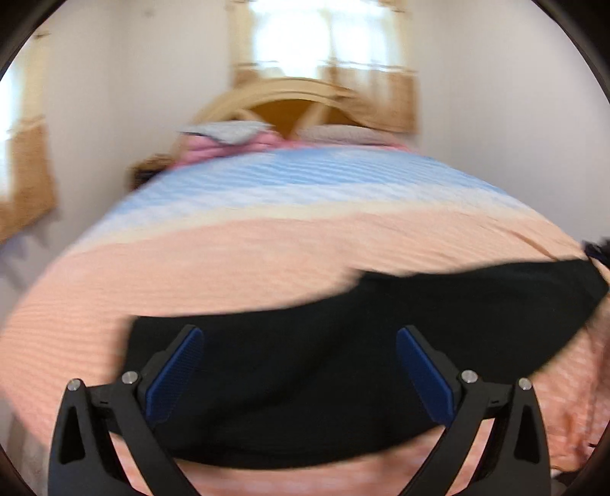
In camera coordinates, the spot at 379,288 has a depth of 25.5 cm.
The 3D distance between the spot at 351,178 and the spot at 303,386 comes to 62.4 cm.
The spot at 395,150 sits 124.7 cm from the camera.
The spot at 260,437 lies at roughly 13.4 cm from the camera.
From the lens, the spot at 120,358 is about 18.8 cm away.
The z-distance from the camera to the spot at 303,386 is 16.9 cm.
